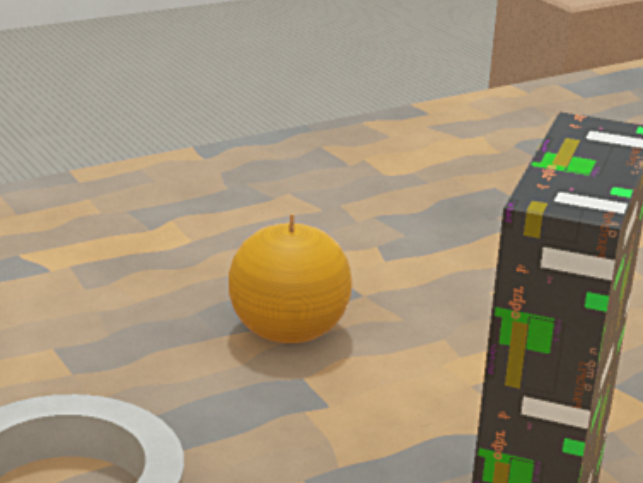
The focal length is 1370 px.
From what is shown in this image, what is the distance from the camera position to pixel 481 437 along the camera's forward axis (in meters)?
0.537

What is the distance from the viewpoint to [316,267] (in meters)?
0.716

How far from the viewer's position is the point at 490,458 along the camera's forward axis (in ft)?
1.769

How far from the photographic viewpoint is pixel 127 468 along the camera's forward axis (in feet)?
2.093

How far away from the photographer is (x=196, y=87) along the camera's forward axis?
292.9 centimetres

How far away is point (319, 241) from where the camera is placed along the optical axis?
0.727m

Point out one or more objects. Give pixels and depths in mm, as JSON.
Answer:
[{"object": "box", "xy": [553, 355], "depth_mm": 511}]

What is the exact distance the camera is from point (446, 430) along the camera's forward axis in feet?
2.226

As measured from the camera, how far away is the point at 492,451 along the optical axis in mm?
538
